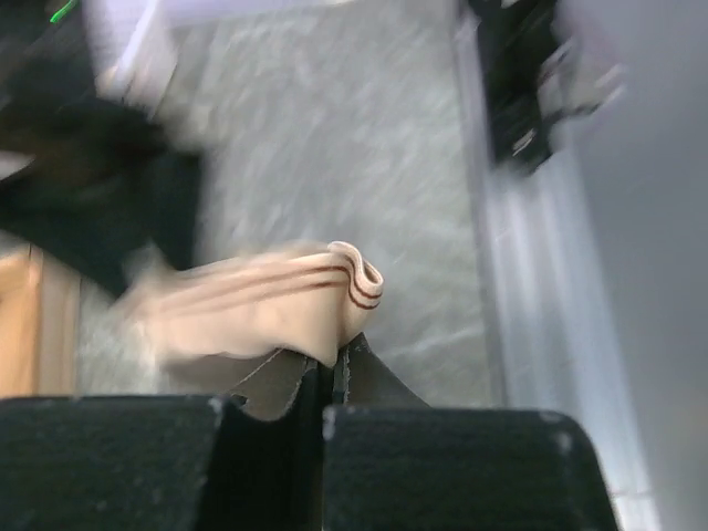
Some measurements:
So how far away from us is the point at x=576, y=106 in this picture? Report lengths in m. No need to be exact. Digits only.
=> 0.46
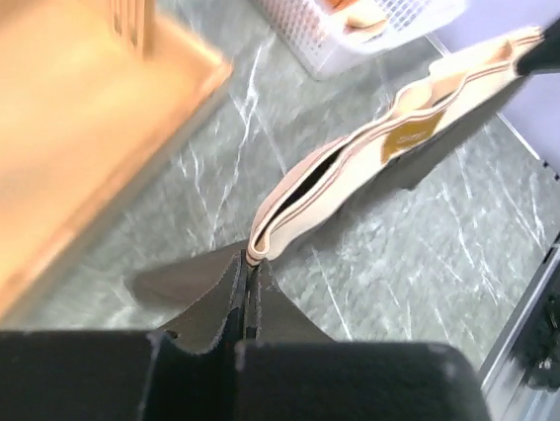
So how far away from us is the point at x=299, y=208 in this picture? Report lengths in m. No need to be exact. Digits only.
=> 0.16
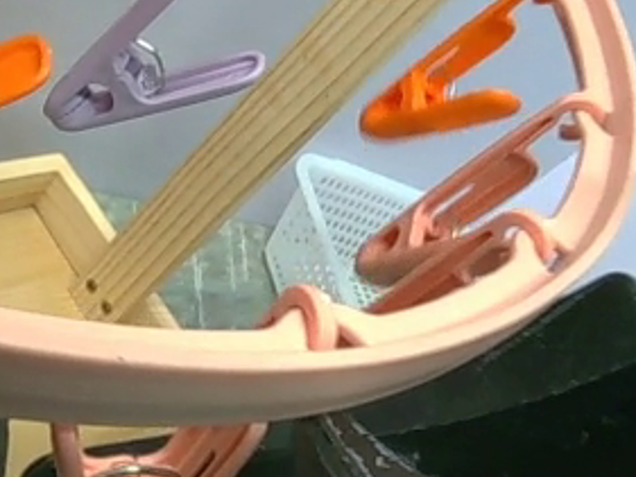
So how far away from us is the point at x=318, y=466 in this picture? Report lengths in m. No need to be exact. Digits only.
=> 0.12
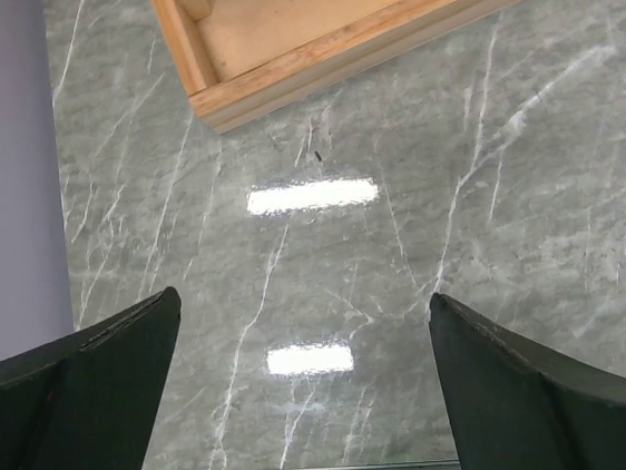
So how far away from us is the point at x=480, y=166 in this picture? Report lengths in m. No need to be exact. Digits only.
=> 0.34
